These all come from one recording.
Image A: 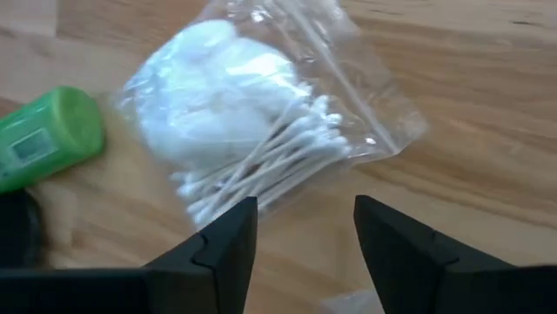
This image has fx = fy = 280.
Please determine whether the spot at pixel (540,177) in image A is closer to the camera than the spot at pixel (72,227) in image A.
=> yes
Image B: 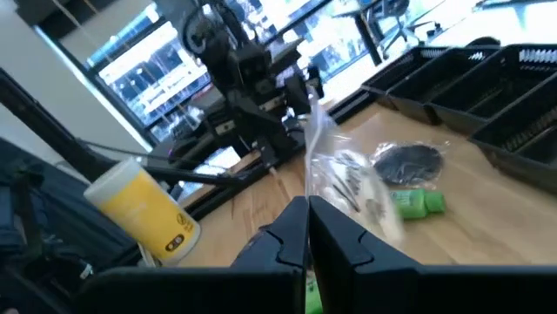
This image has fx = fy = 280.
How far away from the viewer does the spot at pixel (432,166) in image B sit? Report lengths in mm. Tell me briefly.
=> Roughly 387 millimetres from the viewpoint.
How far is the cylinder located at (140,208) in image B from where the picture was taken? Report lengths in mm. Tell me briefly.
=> Approximately 518 millimetres.
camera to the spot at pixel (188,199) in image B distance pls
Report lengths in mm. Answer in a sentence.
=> That's 760 millimetres.
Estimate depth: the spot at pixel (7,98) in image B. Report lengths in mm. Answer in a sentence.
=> That's 496 millimetres.
